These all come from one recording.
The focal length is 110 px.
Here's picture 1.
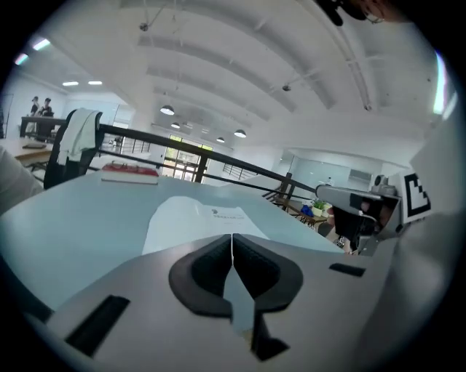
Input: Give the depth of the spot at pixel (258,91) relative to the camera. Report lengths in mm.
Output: Its depth is about 3141 millimeters.
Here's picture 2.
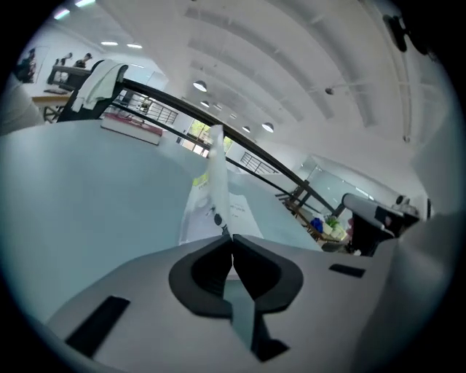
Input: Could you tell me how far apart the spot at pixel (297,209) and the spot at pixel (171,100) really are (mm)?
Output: About 1485 millimeters.
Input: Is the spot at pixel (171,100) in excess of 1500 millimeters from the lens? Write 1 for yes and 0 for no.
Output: 0
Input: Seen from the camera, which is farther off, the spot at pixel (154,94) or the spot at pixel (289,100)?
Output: I'd go with the spot at pixel (289,100).
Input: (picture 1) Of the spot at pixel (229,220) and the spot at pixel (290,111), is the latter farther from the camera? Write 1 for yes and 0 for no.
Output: 1
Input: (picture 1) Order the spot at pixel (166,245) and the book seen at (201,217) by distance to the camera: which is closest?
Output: The closer one is the spot at pixel (166,245).
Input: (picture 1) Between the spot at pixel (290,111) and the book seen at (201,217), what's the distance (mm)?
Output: Straight line: 4977 millimeters.
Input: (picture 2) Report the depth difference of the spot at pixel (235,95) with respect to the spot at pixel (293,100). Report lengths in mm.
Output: It's 1438 millimeters farther away.
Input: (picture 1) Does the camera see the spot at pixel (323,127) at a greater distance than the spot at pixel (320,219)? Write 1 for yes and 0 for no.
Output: 1
